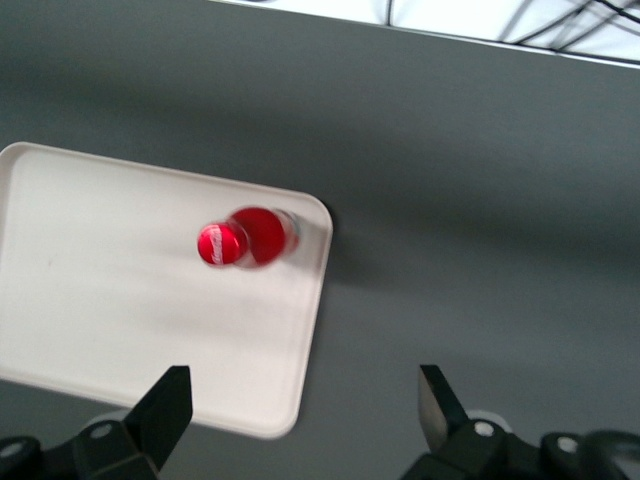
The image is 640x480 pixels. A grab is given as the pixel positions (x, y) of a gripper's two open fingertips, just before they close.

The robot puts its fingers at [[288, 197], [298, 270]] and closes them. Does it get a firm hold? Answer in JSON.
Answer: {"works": false, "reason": "misses"}

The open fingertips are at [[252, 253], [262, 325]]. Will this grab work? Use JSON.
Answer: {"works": false, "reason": "finger_hits_object"}

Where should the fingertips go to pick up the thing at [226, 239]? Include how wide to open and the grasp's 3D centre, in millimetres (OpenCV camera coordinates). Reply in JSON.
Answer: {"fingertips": [[238, 205], [250, 278]], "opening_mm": 54, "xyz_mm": [-58, 1, 281]}

